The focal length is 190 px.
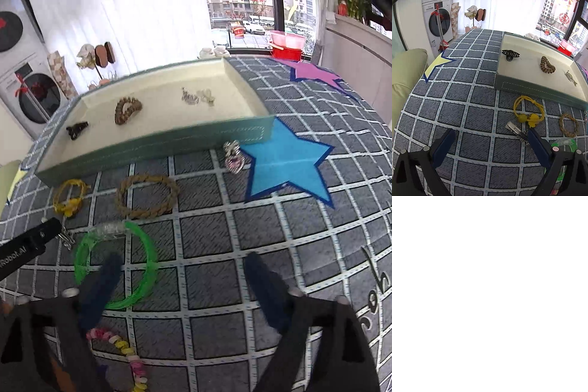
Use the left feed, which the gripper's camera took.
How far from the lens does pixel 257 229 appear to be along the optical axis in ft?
0.450

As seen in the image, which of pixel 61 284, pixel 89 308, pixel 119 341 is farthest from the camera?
pixel 61 284

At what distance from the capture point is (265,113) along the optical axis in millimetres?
173

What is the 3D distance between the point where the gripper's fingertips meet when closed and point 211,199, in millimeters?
54

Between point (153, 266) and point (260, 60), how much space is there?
0.457 meters

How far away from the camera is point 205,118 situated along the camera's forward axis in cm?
21.3

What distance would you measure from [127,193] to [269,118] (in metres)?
0.156

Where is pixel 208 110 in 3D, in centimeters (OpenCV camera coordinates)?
(1.8, -11.2, 22.3)

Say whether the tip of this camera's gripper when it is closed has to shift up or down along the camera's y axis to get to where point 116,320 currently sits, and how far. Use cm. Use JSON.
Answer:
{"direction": "down", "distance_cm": 5.3}

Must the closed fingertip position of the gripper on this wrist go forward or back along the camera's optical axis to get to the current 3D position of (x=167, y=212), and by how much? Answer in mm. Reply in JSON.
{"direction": "forward", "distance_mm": 28}

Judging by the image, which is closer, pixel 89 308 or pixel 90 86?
pixel 89 308

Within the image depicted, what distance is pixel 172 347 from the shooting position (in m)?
0.097

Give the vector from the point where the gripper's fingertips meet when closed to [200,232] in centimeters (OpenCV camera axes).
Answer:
(1.2, -1.5, 1.5)

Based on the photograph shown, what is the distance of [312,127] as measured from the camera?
191 millimetres

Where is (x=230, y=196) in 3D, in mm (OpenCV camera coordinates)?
(30, 0, 155)

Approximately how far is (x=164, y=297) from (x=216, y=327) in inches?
1.69

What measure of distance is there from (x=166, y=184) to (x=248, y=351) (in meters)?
0.156

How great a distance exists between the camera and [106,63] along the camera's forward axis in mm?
1203

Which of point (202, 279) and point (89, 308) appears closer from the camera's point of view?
point (89, 308)

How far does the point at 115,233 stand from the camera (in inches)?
5.90

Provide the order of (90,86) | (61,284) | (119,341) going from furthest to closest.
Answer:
(90,86) → (61,284) → (119,341)

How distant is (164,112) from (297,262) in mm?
231

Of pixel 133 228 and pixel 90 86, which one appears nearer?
pixel 133 228

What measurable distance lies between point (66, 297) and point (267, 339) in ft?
0.412

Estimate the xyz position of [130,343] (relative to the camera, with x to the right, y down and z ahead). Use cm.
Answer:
(-4.6, 11.0, 9.9)

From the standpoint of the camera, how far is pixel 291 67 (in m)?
0.300

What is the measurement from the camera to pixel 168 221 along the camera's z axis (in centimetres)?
15.1
